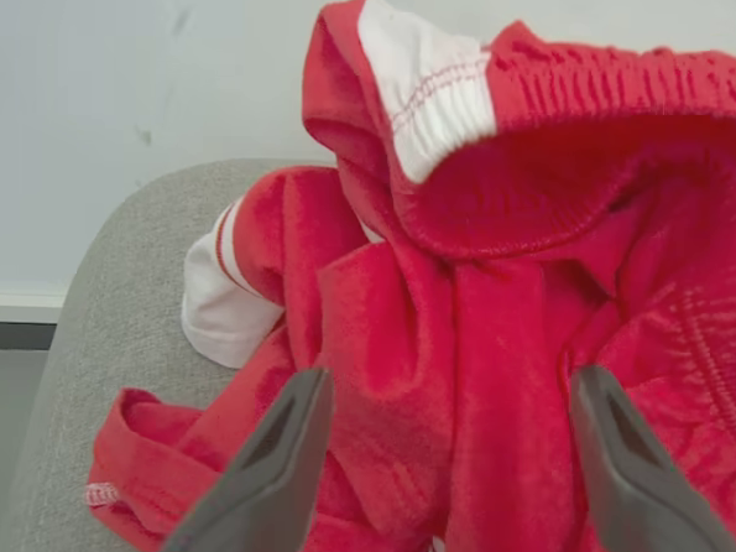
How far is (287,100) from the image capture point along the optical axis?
487 mm

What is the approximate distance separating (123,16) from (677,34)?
1.279 ft

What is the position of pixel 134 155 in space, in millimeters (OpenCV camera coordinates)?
(-176, -91, 520)

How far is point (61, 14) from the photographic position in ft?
1.484

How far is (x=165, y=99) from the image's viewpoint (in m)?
0.489

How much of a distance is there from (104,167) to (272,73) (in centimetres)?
15.9

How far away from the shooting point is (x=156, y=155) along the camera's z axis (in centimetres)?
52.0

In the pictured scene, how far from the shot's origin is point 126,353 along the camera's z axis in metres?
0.252

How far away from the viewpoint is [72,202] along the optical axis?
1.798 ft

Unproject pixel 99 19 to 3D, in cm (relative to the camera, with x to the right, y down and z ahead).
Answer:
(-17.2, -16.6, 45.3)

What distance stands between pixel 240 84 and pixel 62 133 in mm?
142

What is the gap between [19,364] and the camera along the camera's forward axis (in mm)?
620

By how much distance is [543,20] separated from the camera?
441mm

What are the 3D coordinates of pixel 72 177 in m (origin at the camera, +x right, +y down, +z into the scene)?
(-0.228, -0.075, 0.533)

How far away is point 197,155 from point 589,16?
0.315 metres

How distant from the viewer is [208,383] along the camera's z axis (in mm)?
235
